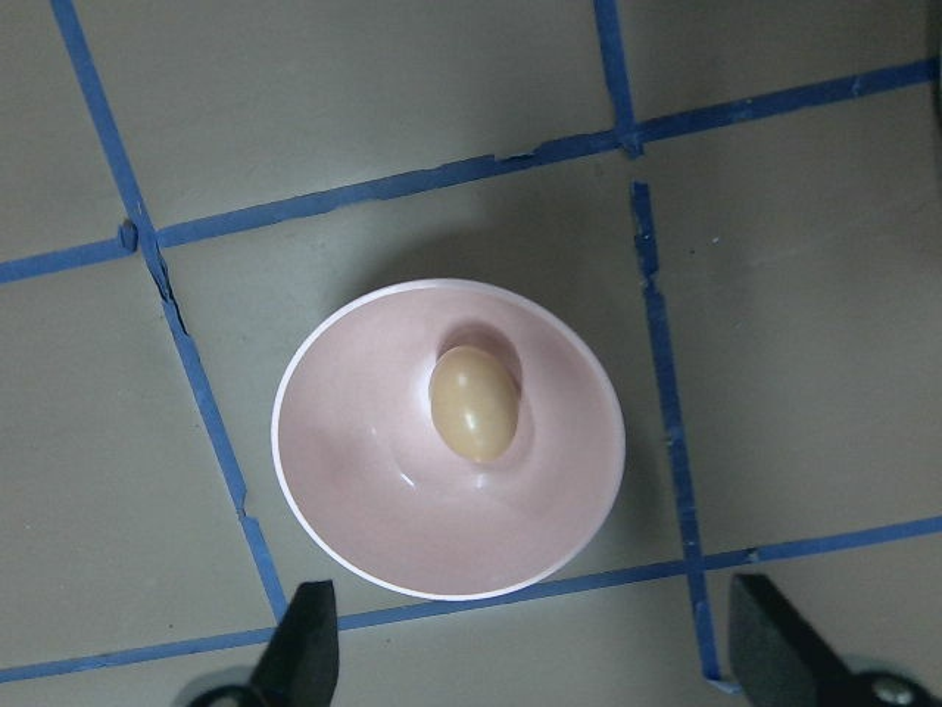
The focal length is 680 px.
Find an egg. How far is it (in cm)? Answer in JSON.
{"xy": [473, 391], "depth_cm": 31.5}
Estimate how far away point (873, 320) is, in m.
0.334
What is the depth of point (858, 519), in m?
0.368
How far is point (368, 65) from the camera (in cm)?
30.5
